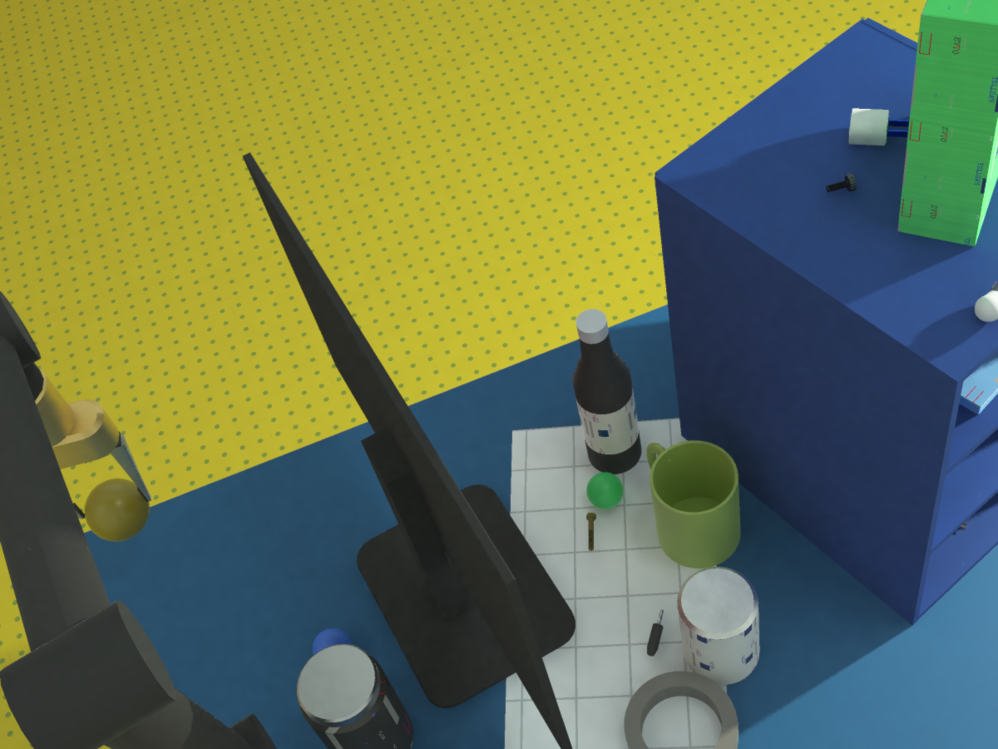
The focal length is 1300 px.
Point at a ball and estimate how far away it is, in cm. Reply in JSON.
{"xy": [116, 510], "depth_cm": 134.7}
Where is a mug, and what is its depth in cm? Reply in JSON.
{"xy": [693, 490], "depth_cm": 137.4}
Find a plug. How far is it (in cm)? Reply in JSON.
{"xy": [873, 127], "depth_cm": 108.6}
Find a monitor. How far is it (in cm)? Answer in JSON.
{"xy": [435, 526], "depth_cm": 121.3}
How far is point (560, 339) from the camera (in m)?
2.704
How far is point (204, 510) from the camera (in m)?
1.488
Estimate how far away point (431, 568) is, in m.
1.253
